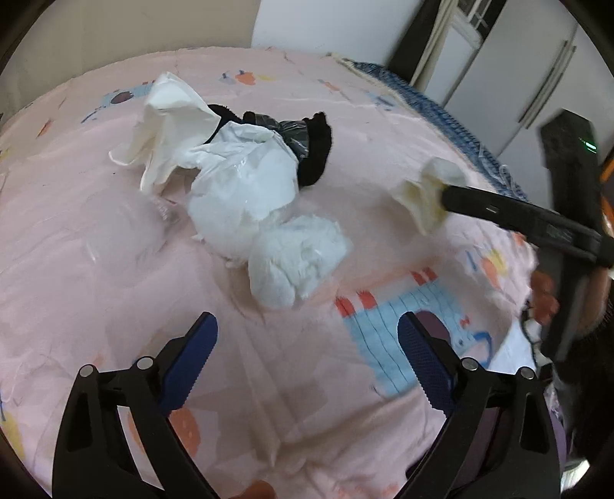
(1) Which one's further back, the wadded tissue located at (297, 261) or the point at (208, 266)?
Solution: Probably the point at (208, 266).
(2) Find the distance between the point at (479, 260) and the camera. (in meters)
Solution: I'd estimate 0.242 meters.
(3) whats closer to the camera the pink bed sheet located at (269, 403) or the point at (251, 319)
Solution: The pink bed sheet located at (269, 403), it seems.
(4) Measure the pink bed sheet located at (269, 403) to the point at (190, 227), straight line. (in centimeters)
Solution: It comes to 13.0 centimeters.
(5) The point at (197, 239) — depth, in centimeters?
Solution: Maybe 15.5 centimeters.
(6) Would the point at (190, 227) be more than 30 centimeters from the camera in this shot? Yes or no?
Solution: no
